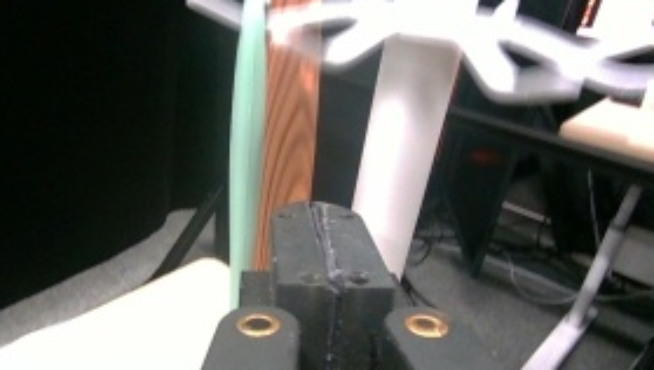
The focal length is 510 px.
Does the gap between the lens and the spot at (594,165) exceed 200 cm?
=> no
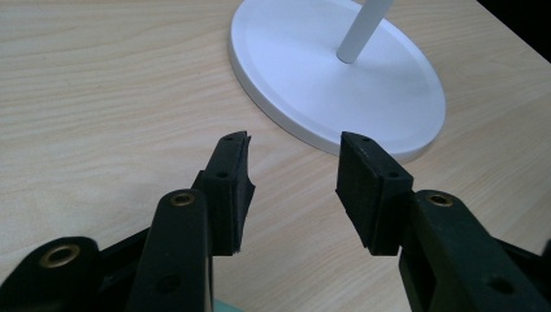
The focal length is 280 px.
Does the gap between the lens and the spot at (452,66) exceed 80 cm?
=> no
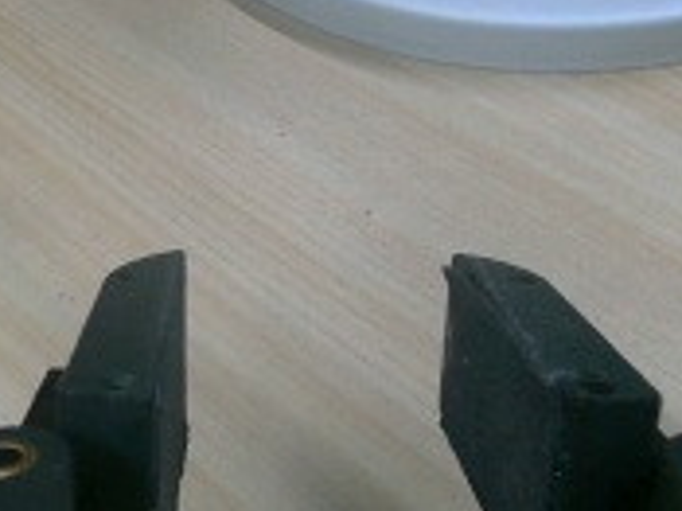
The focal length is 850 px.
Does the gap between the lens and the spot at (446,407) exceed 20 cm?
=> no
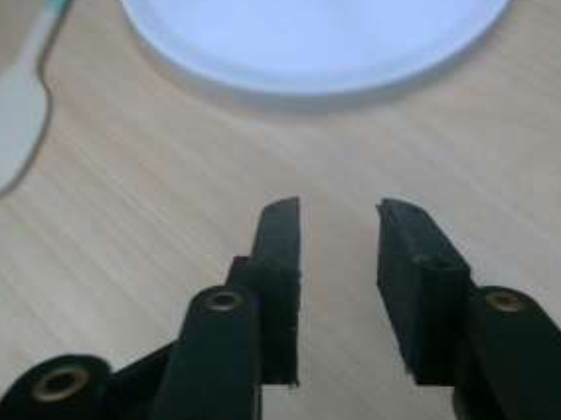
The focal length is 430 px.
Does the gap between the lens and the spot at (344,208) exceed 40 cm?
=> no
